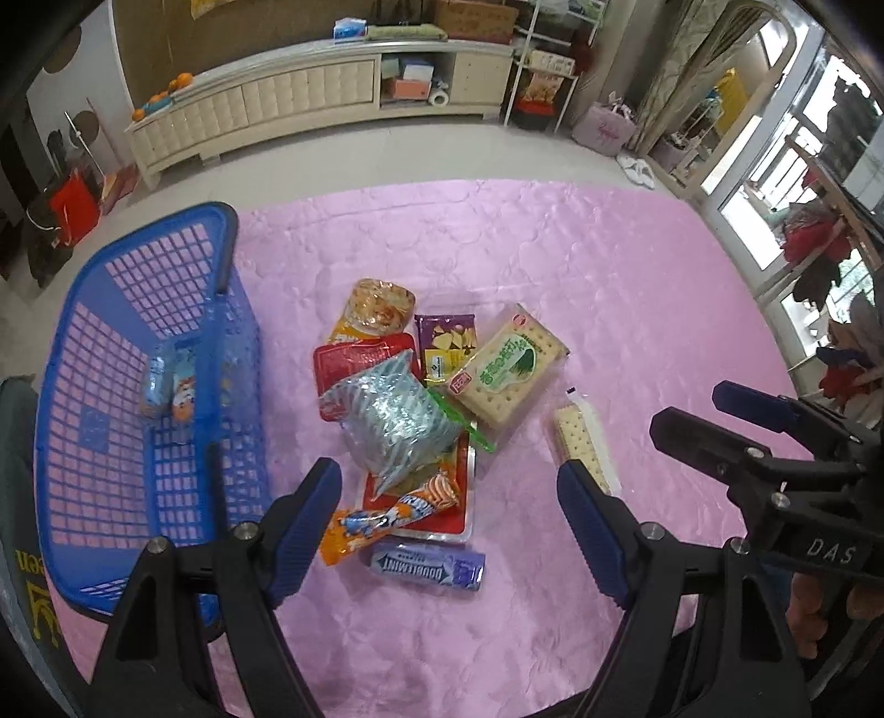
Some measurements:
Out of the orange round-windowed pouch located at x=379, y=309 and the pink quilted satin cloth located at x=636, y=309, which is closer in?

the orange round-windowed pouch

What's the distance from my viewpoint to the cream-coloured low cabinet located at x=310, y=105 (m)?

approx. 0.955 m

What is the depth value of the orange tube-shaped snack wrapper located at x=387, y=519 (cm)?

approx. 18.7 cm

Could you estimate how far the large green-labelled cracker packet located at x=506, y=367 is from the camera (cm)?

approx. 25.0 cm

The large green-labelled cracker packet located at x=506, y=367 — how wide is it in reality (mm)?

approx. 53 mm

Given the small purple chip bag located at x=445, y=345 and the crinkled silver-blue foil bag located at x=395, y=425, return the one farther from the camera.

the small purple chip bag

